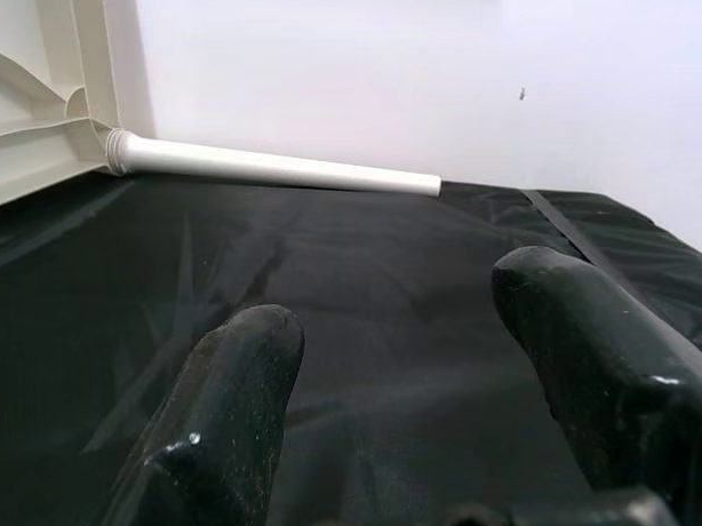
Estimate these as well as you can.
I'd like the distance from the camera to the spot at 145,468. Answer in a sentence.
The distance between the lens and the spot at 145,468 is 5.7 cm.
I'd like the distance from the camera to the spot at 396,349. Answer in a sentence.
The distance between the lens and the spot at 396,349 is 26.4 cm.
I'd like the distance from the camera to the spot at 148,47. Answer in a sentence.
The distance between the lens and the spot at 148,47 is 53.6 cm.
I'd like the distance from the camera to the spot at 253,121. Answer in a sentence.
The distance between the lens and the spot at 253,121 is 54.9 cm.
